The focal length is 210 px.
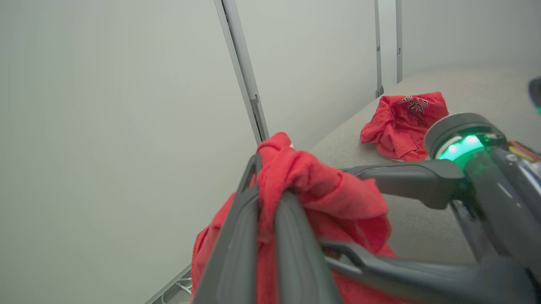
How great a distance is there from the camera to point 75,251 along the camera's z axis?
0.467 m

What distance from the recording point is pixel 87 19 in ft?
1.395

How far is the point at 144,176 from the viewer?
55.4 cm

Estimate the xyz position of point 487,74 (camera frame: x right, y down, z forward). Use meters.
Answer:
(0.843, -0.277, 0.761)

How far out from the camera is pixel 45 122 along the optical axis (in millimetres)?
405

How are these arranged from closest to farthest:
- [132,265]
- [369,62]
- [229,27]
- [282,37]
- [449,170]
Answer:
1. [449,170]
2. [132,265]
3. [229,27]
4. [282,37]
5. [369,62]

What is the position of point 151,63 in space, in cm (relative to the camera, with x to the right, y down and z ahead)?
(-30.7, -21.1, 52.7)

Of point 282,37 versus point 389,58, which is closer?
point 282,37

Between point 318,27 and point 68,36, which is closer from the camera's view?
point 68,36

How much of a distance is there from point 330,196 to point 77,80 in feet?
1.929

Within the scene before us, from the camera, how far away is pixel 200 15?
23.30 inches

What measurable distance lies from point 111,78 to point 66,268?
1.526 feet

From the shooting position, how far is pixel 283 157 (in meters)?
0.083

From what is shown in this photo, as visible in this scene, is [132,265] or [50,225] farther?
[132,265]

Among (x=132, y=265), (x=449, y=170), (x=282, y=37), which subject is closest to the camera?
(x=449, y=170)

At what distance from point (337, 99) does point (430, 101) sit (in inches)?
31.45

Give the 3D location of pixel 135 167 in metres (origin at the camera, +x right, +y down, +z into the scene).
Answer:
(-0.356, 0.060, 0.536)

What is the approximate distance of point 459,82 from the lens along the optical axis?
0.749 m

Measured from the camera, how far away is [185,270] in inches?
26.87

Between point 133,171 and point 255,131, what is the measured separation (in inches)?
16.71

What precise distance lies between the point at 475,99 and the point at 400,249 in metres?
0.529

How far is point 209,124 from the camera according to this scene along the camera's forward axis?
2.179ft

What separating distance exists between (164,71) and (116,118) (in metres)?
0.168
